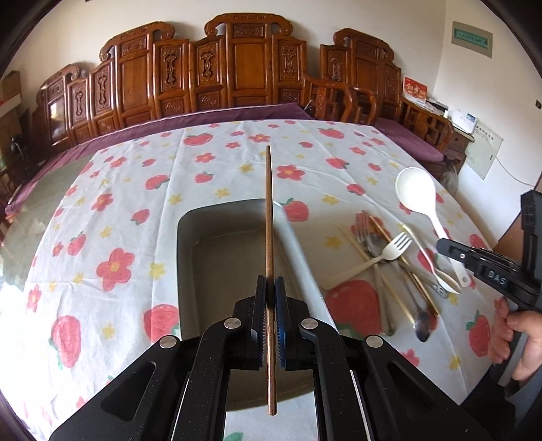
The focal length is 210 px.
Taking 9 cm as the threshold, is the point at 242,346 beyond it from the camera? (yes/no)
no
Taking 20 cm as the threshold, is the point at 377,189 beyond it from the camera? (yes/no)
yes
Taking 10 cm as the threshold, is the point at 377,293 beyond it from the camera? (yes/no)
yes
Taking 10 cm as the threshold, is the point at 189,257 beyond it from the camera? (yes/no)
yes
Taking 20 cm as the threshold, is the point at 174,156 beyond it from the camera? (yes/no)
yes
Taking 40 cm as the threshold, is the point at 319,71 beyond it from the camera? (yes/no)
yes
